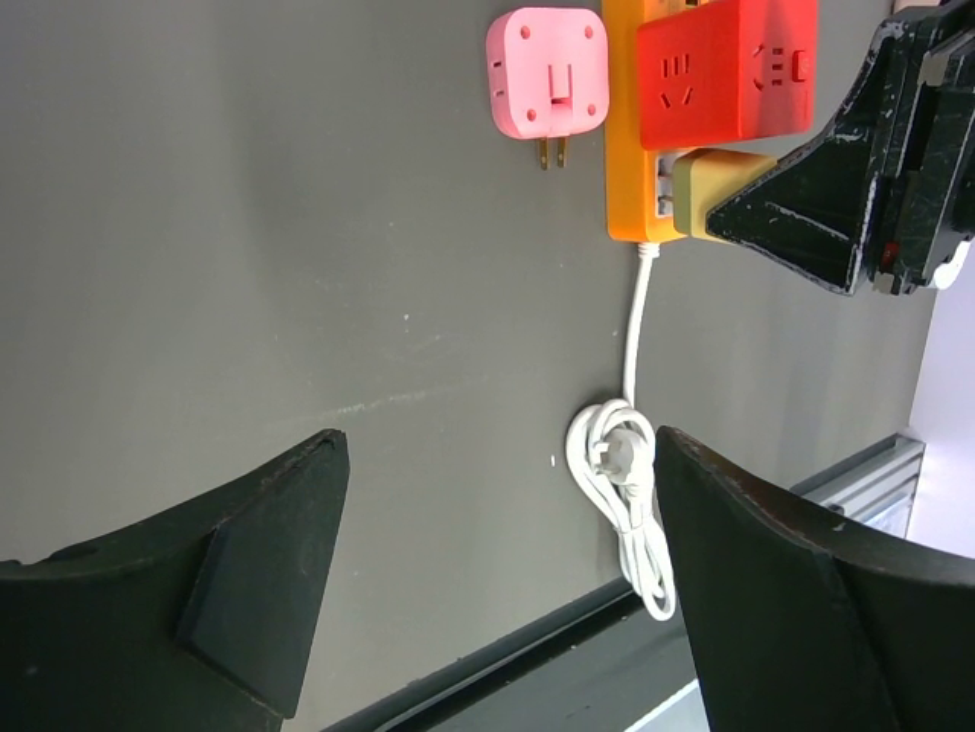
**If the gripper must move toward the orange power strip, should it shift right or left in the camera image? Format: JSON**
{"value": "right"}

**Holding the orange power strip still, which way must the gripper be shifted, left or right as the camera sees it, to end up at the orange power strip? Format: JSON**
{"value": "right"}

